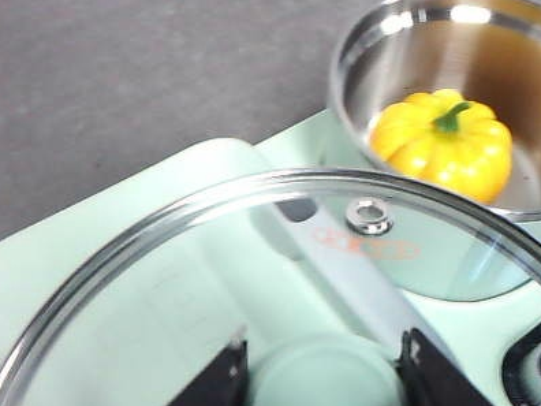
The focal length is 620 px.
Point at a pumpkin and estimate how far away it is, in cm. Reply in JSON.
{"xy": [441, 141], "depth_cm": 33.8}
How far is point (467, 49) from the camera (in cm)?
37.5
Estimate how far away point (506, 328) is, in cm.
33.0
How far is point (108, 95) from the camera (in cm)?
48.2
